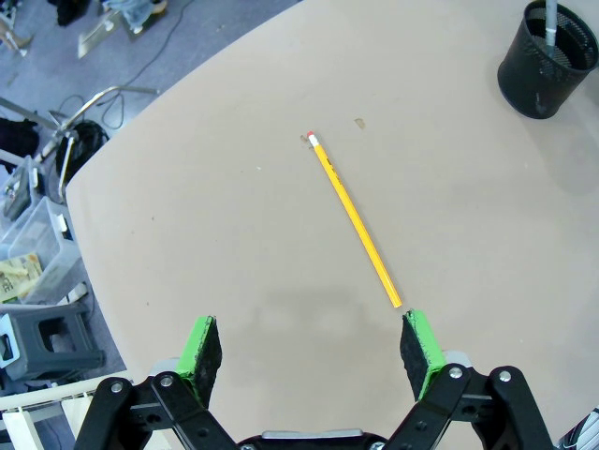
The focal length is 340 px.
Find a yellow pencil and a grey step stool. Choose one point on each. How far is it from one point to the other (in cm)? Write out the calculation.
Yellow pencil: at (319, 149), depth ≈ 32.1 cm
Grey step stool: at (30, 356), depth ≈ 98.0 cm
Gap in the image plane ≈ 123.7 cm
Depth gap = 98.0 - 32.1 = 65.9 cm
Straight-line distance = √(gap in the image plane² + depth gap²) = √(123.7² + 65.9²) = 140.2 cm
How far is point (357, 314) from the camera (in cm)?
29.9
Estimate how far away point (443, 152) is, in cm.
29.9
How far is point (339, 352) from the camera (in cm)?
29.7
